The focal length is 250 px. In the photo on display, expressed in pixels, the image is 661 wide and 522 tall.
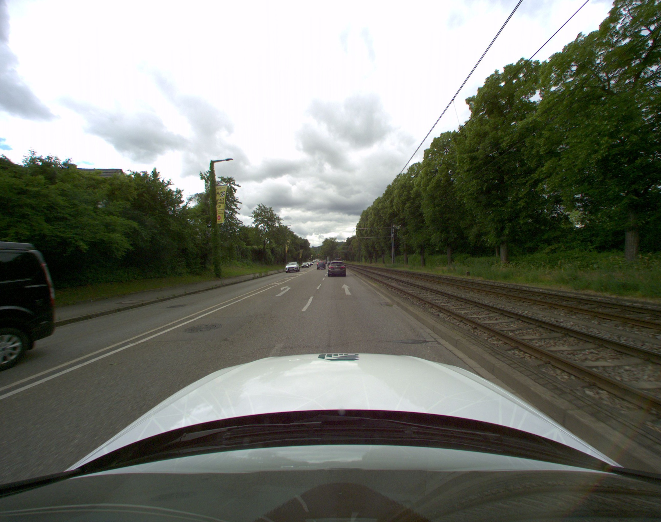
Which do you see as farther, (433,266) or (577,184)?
(433,266)

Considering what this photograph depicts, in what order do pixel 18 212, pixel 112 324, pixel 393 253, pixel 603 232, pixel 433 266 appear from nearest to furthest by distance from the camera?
pixel 112 324
pixel 18 212
pixel 603 232
pixel 433 266
pixel 393 253

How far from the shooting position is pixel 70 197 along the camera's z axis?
10916mm

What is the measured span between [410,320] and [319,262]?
40167mm

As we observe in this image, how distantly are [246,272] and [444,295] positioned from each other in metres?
27.9

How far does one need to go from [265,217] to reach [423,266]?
1221 inches

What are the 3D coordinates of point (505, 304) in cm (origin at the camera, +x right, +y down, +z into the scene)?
(568, 148, 826)

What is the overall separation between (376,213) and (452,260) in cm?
2485

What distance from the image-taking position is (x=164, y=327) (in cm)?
626

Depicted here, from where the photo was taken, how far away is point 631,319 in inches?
226

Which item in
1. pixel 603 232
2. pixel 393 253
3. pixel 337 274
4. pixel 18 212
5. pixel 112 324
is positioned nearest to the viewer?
pixel 112 324

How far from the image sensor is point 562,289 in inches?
399

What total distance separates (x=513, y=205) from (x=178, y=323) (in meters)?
20.4

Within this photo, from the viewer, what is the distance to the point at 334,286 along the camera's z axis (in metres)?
14.7

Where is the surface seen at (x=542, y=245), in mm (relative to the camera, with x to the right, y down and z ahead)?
(13883, -937, 16588)

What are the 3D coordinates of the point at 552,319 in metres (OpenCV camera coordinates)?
(5.44, 1.47, 6.19)

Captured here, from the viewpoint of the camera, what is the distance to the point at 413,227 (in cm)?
3453

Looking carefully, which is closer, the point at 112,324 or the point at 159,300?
the point at 112,324

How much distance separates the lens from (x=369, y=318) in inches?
255

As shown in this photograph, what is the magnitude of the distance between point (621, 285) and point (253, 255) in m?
46.5

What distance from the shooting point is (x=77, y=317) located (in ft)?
16.6

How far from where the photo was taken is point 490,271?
596 inches

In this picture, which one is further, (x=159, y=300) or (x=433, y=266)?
(x=433, y=266)
